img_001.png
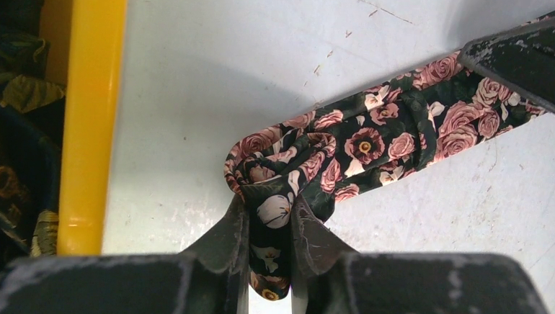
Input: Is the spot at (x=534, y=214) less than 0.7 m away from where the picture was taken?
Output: Yes.
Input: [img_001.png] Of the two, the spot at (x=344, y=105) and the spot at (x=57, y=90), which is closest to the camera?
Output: The spot at (x=57, y=90).
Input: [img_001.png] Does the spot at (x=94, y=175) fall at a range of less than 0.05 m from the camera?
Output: No.
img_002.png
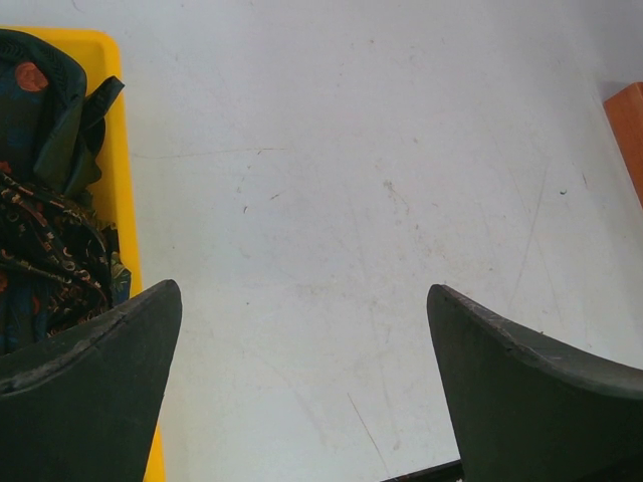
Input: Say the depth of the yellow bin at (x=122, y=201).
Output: 0.298 m.
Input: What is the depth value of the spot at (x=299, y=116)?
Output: 0.443 m.
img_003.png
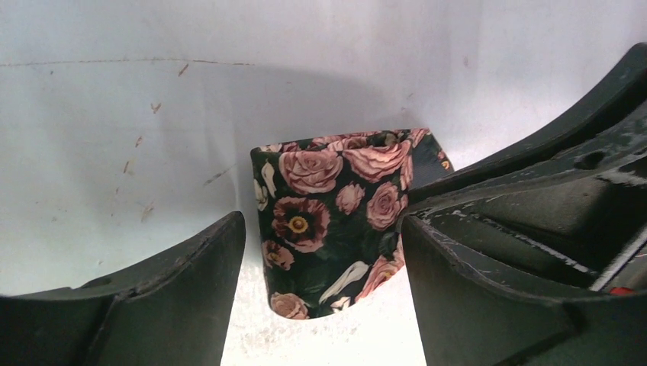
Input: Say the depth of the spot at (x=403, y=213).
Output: 0.150 m.
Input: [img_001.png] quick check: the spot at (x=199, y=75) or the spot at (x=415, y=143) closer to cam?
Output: The spot at (x=199, y=75).
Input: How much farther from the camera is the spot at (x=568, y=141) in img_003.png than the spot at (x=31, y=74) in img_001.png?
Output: 0.023 m.
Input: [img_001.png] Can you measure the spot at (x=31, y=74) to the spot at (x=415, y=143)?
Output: 0.191 m.
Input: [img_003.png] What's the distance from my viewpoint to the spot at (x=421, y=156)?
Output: 0.206 m.
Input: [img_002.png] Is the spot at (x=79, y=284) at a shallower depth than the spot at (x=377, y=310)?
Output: Yes.
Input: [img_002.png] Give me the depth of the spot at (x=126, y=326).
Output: 0.104 m.
